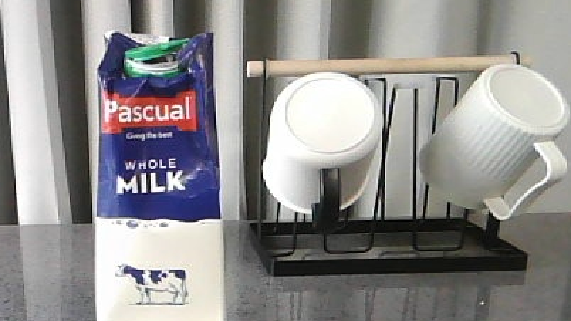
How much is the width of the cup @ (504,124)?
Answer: 98 millimetres
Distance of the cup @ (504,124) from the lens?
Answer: 544 millimetres
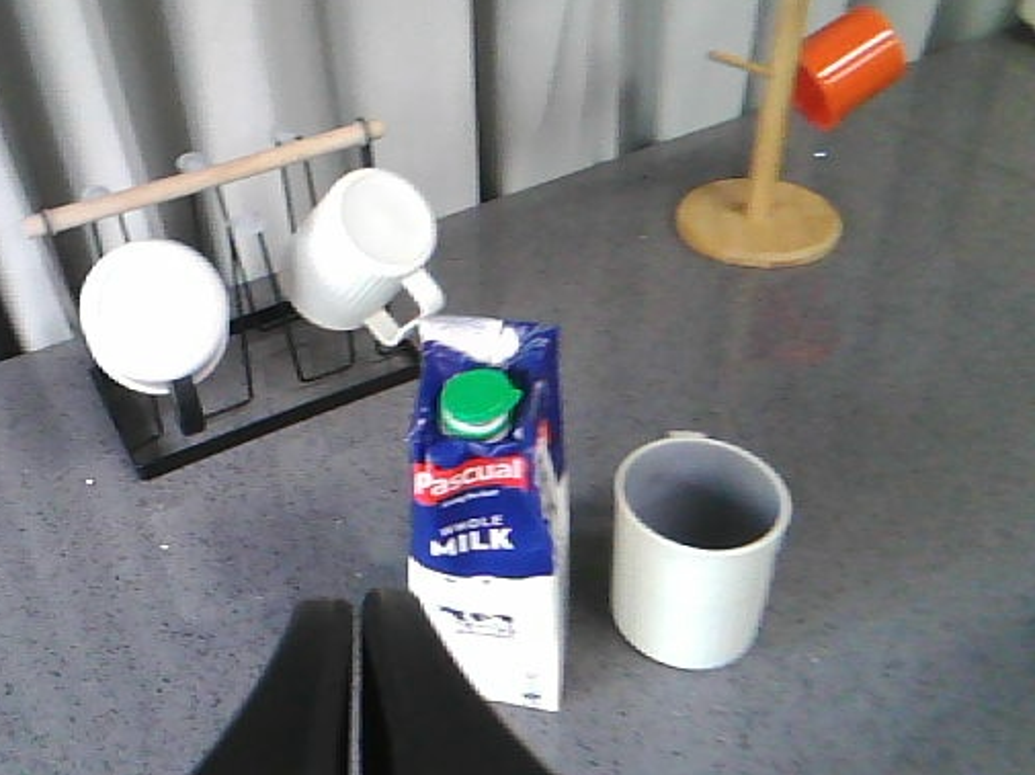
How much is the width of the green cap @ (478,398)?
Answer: 33 millimetres
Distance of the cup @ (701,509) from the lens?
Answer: 552 millimetres
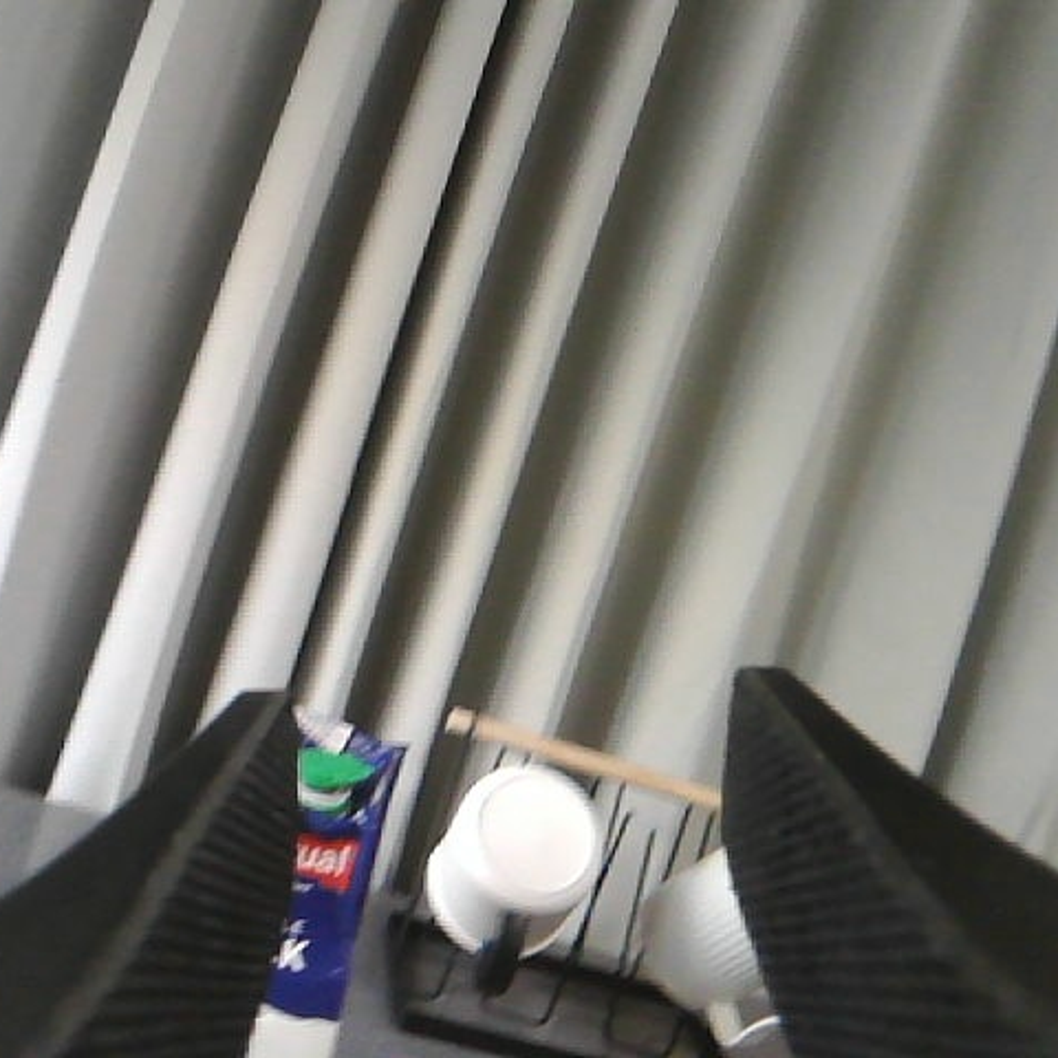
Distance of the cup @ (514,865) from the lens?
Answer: 608 millimetres
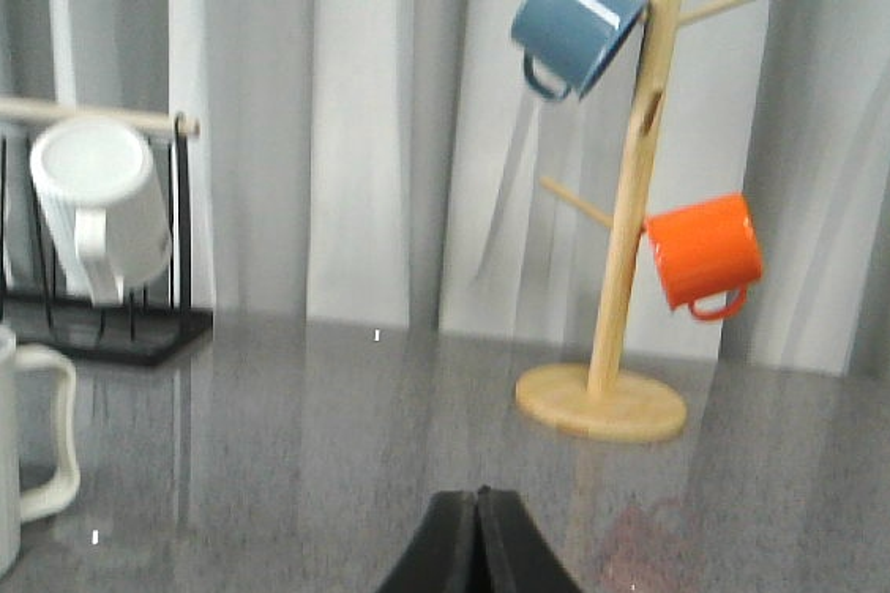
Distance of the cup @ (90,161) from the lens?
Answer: 537 millimetres
